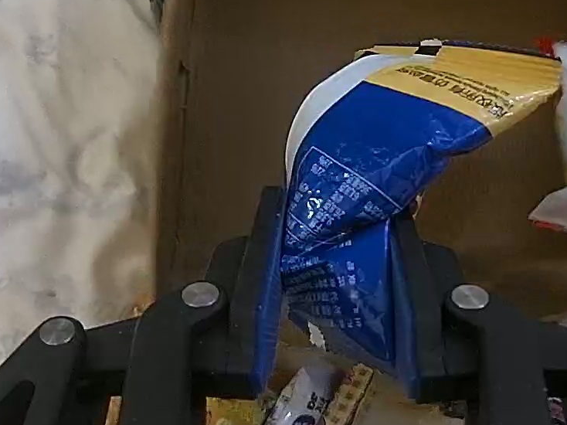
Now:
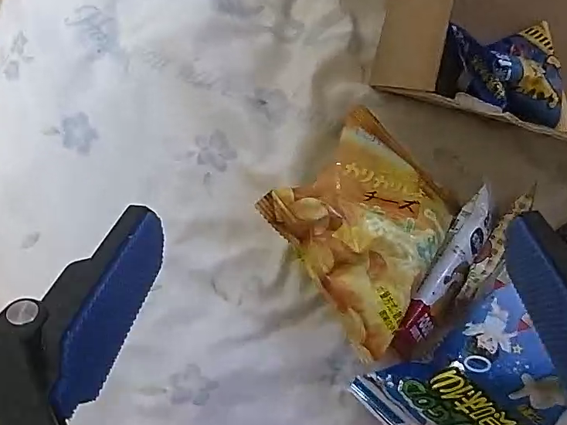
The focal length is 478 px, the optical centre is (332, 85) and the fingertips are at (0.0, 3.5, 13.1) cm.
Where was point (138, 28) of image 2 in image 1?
out of view
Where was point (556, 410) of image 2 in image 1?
out of view
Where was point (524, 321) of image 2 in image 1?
out of view
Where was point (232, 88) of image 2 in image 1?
[17, 286]
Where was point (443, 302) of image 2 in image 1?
out of view
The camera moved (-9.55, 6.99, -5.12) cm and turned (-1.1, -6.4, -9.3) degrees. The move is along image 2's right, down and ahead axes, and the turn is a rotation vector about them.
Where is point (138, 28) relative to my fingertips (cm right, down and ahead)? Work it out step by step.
Same point in image 1: out of view, so can't triangulate
Estimated depth ~ 26.3 cm
Right of the camera ~ -11.4 cm
Down from the camera ~ -3.3 cm
Offset = (right, down, depth) - fingertips = (-11.4, -3.3, 26.3) - (0.0, 3.5, 13.1) = (-11.4, -6.8, 13.2) cm
Is that point where the fingertips would close? no
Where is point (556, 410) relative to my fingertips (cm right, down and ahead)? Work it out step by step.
Same point in image 1: out of view, so can't triangulate
Estimated depth ~ 17.3 cm
Right of the camera ~ 10.9 cm
Down from the camera ~ 15.8 cm
Offset = (right, down, depth) - fingertips = (10.9, 15.8, 17.3) - (0.0, 3.5, 13.1) = (10.9, 12.3, 4.2) cm
Is that point where the fingertips would close? no
